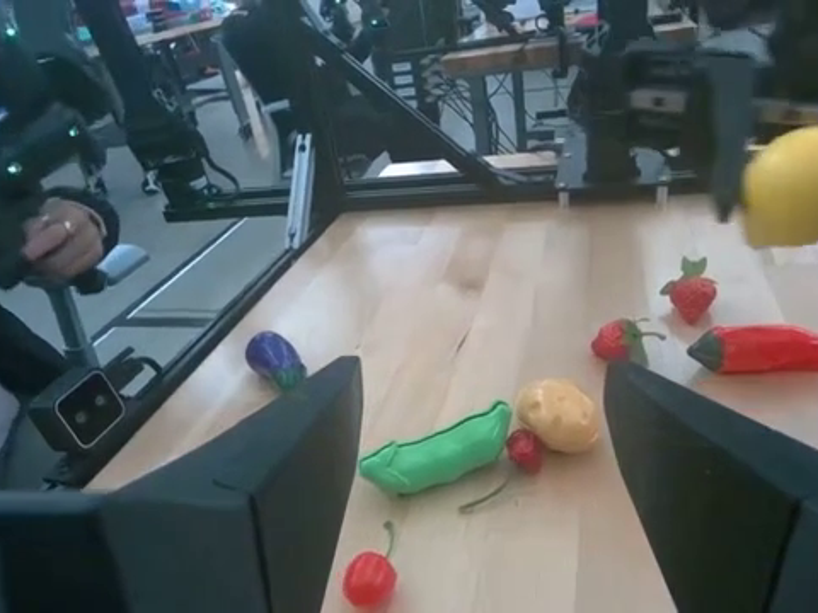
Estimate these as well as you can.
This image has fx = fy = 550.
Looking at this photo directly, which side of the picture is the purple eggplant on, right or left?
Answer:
Left
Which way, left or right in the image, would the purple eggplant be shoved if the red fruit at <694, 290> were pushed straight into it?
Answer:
Left
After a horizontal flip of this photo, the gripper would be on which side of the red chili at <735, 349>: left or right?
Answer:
Right
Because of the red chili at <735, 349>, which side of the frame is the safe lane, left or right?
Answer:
Left
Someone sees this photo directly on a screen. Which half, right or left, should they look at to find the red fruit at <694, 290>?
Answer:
Right
